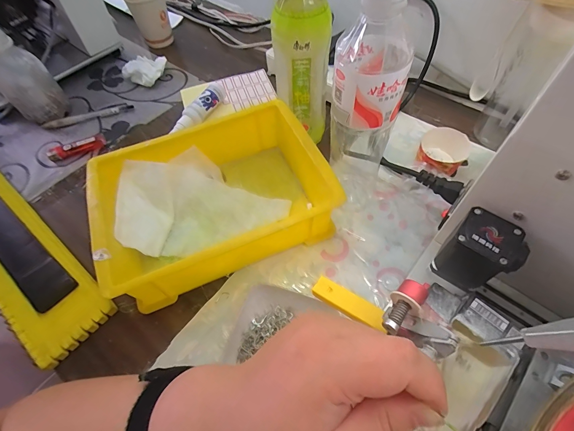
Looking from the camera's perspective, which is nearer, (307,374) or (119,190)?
(307,374)

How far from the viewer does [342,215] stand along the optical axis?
381 mm

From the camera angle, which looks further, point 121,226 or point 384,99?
point 121,226

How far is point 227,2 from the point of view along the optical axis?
686 millimetres

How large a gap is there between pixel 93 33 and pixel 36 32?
0.11m

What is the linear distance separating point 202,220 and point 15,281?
0.693ft

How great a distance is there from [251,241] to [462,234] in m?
0.18

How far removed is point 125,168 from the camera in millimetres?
360

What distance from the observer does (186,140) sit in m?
0.38

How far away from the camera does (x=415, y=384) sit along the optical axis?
12.7cm

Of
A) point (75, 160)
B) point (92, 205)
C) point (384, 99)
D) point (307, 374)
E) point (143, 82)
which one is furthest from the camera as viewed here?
point (143, 82)

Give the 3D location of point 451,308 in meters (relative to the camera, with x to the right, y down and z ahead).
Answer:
(0.104, 0.059, 0.197)

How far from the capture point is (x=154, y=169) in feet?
1.22

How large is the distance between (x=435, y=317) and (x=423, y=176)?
0.641ft

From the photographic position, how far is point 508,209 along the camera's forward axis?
0.809 feet

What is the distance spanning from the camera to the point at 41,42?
584 mm

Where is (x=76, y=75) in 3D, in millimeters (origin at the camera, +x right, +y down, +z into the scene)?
(-376, -250, 554)

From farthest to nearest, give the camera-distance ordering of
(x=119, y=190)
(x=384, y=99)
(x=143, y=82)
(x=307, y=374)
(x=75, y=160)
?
1. (x=143, y=82)
2. (x=75, y=160)
3. (x=119, y=190)
4. (x=384, y=99)
5. (x=307, y=374)

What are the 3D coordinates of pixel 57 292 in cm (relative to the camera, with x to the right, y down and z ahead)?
(-24.2, 8.1, 32.8)

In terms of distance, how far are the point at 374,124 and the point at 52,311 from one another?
369 millimetres

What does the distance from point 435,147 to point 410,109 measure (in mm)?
105

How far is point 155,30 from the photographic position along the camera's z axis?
590mm

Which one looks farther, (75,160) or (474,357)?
(75,160)
